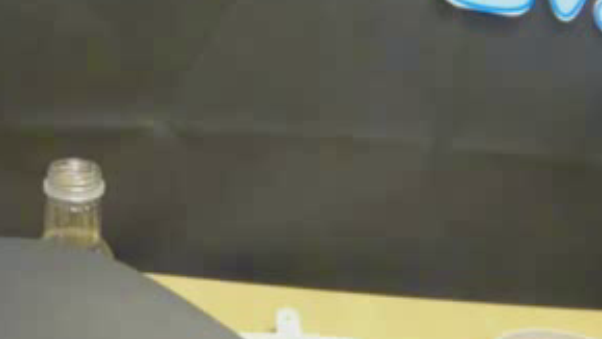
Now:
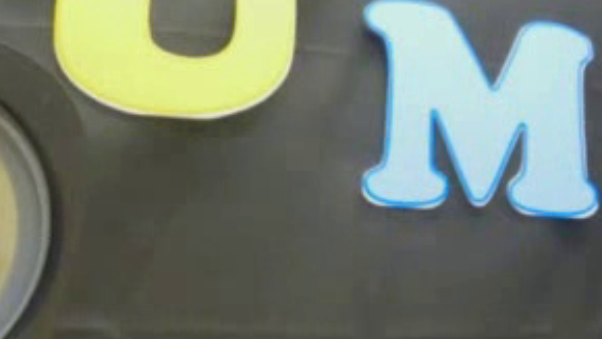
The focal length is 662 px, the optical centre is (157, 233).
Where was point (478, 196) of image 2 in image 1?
[564, 10]
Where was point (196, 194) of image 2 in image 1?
out of view
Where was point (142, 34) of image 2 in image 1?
out of view
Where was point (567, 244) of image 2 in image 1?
out of view
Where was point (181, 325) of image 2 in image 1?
[238, 132]
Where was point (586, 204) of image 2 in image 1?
out of view
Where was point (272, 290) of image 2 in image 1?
[340, 96]
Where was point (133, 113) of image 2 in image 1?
out of view
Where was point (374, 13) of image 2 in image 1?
out of view
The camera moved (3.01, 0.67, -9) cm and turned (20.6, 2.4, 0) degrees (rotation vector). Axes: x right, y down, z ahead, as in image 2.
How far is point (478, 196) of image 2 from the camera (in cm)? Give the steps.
Same point in image 1: (564, 10)
Lens distortion: too large to triangulate
Depth ≈ 84.7 cm
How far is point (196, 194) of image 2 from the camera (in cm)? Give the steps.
Same point in image 1: out of view, so can't triangulate
Depth ≈ 82.3 cm
